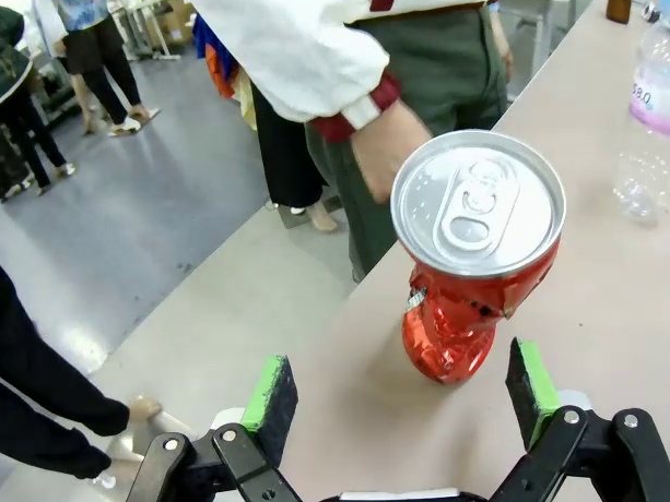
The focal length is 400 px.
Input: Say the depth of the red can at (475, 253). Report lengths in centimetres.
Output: 10.2 centimetres
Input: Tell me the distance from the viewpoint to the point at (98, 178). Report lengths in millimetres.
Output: 1962 millimetres
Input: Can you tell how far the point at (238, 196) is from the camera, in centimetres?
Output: 158.0 centimetres
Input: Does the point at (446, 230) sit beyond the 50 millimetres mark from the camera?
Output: yes
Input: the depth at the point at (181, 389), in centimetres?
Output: 105.2 centimetres
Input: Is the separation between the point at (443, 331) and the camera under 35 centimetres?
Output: yes
